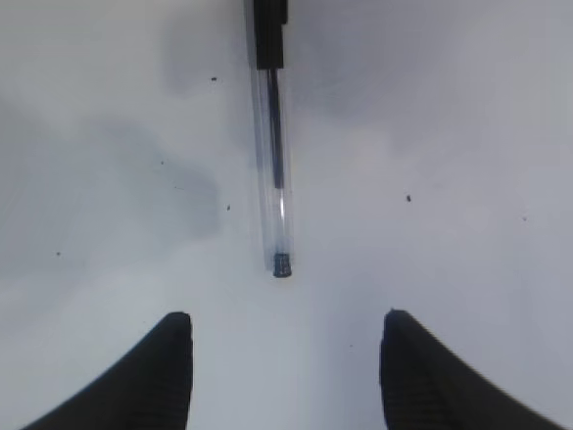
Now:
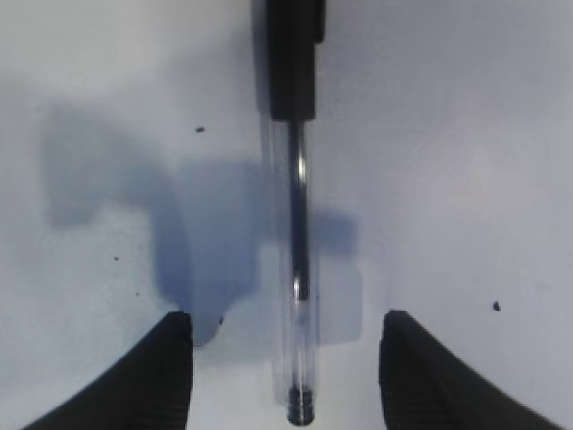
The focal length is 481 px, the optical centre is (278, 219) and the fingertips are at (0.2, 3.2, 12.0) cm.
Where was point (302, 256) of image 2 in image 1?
[278, 157]
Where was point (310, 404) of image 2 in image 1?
[288, 261]
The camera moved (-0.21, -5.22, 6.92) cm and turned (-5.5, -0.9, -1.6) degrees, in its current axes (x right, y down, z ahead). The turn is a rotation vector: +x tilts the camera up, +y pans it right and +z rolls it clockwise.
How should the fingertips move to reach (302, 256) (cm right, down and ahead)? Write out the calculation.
Match in image 1: (278, 157)
Lens distortion: small
With the camera's turn undone = (278, 157) rotated by (5.5, 0.9, 1.6) degrees = (288, 109)
Parallax in y = 109 - 256 = -147 px
Pixels from centre = 109 - 219 = -110 px
Depth = (focal length * move down - pixels from centre * move ahead) / parallax = (481 * (-5.22) - (-110) * 6.92) / (-147) = (-2510.82 - (-761.2)) / (-147) = -1749.62 / (-147) = 11.9 cm
Right of the camera = (x - centre x) * depth / focal length = (302 - 278) * 11.9 / 481 = 0.6 cm
Down from the camera = (y - centre y) * depth / focal length = (256 - 219) * 11.9 / 481 = 0.9 cm
Offset = (right, down, depth) - fingertips = (0.6, 0.9, 11.9) - (0.2, 3.2, 12.0) = (0.4, -2.3, -0.1) cm
Between the fingers? no
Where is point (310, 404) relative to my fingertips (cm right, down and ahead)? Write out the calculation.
Match in image 1: (288, 261)
Lens distortion: small
With the camera's turn undone = (288, 261) rotated by (5.5, 0.9, 1.6) degrees = (295, 215)
Parallax in y = 215 - 404 = -189 px
Pixels from centre = 215 - 219 = -4 px
Depth = (focal length * move down - pixels from centre * move ahead) / parallax = (481 * (-5.22) - (-4) * 6.92) / (-189) = (-2510.82 - (-27.68)) / (-189) = -2483.14 / (-189) = 13.1 cm
Right of the camera = (x - centre x) * depth / focal length = (310 - 278) * 13.1 / 481 = 0.9 cm
Down from the camera = (y - centre y) * depth / focal length = (404 - 219) * 13.1 / 481 = 5.0 cm
Offset = (right, down, depth) - fingertips = (0.9, 5.0, 13.1) - (0.2, 3.2, 12.0) = (0.7, 1.8, 1.1) cm
Between the fingers? no
